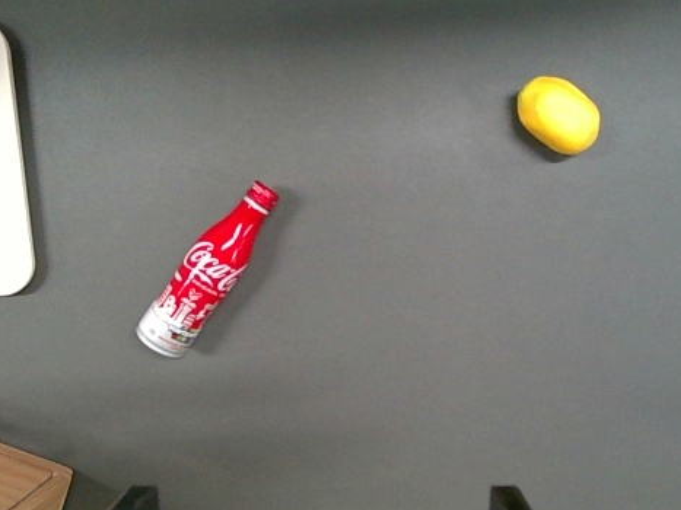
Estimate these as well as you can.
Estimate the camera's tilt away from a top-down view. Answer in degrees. 5
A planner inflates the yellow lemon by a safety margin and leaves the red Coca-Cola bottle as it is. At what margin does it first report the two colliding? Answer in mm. 231
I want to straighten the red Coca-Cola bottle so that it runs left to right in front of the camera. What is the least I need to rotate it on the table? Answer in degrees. 53
